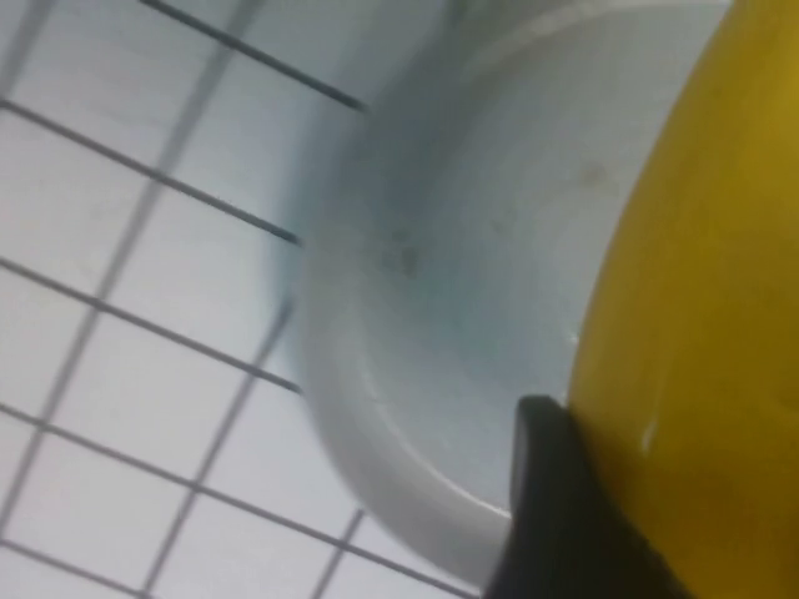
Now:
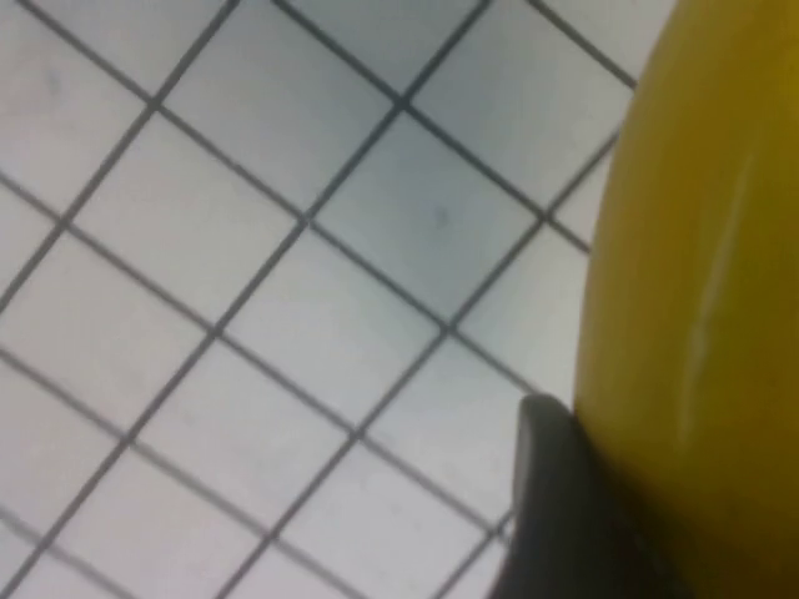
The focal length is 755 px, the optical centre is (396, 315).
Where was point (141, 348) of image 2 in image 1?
out of view
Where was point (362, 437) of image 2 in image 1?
out of view
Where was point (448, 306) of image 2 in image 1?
out of view
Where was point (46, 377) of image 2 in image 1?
out of view
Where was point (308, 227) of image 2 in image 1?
out of view
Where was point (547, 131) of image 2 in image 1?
out of view
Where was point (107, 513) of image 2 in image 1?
out of view
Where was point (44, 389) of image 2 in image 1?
out of view
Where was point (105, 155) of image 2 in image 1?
out of view
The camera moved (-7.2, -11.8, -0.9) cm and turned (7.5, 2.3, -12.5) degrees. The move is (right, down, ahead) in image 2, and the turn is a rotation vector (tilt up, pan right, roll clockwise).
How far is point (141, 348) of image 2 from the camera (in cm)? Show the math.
Same point in image 1: out of view, so can't triangulate
Estimated depth ≈ 20.5 cm
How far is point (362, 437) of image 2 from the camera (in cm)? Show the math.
Same point in image 1: out of view, so can't triangulate
Estimated depth ≈ 20.9 cm
